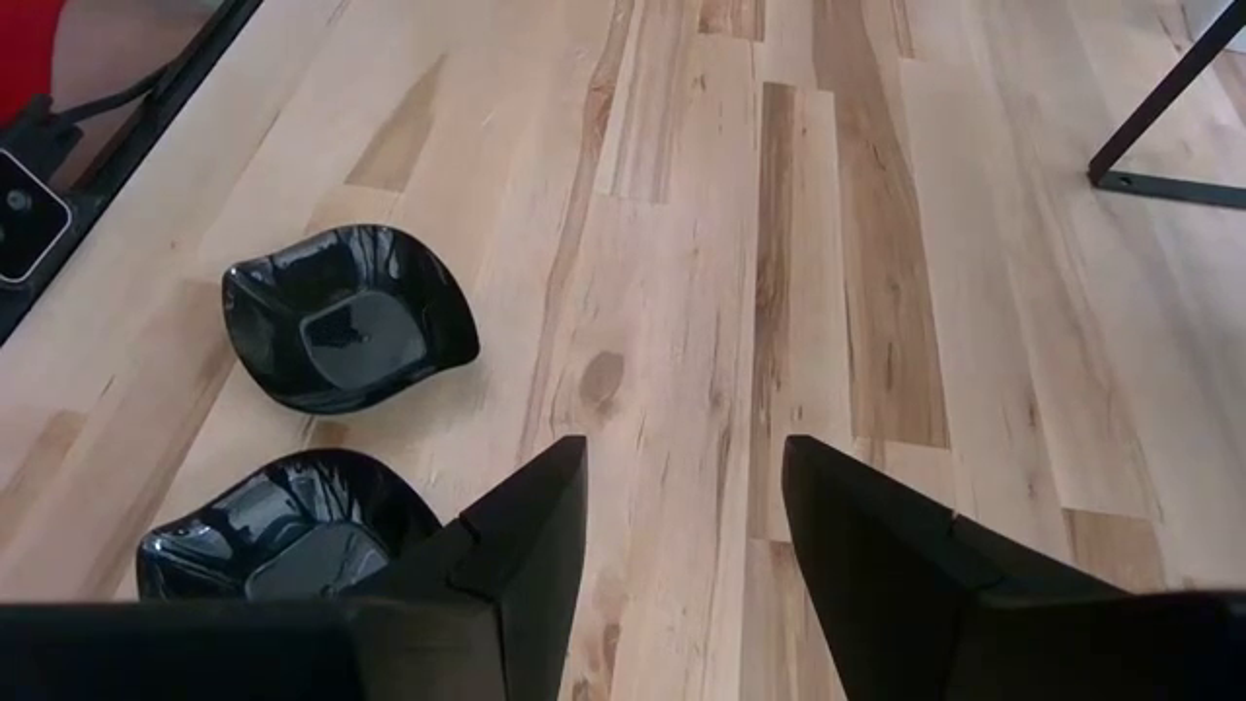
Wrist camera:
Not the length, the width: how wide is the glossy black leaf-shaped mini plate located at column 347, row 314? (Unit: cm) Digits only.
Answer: 8.6
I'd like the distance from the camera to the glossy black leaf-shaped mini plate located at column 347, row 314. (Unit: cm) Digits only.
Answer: 27.8
